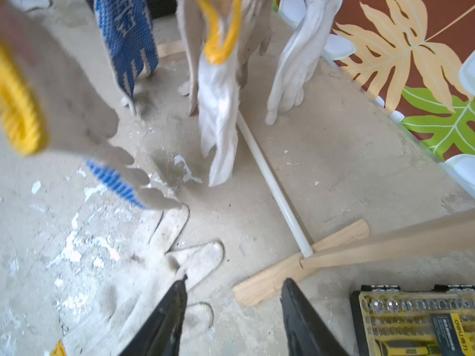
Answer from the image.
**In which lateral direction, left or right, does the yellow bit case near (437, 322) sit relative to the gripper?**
right

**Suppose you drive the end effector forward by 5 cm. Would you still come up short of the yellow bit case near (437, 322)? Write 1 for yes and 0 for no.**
1

